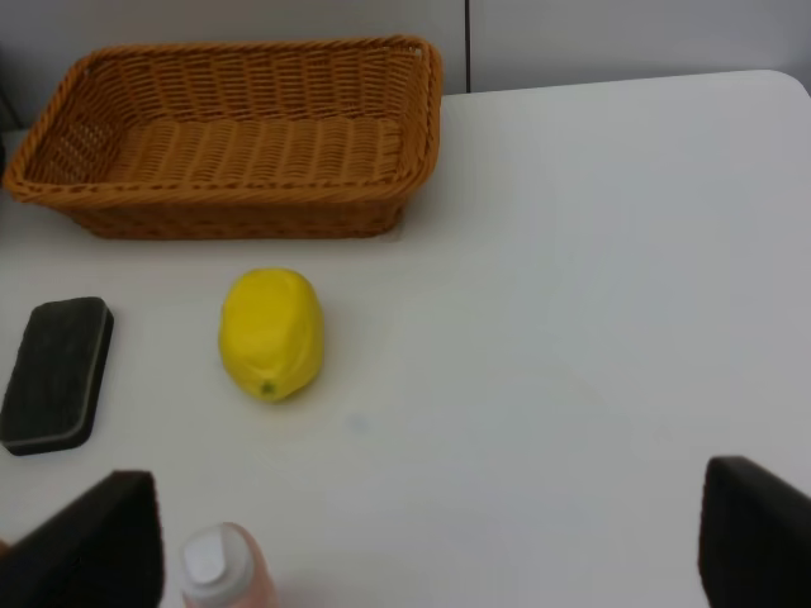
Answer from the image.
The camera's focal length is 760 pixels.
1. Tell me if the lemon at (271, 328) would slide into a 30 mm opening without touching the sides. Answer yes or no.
No
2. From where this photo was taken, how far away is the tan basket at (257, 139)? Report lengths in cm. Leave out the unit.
62.6
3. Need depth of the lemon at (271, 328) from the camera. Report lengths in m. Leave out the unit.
0.424
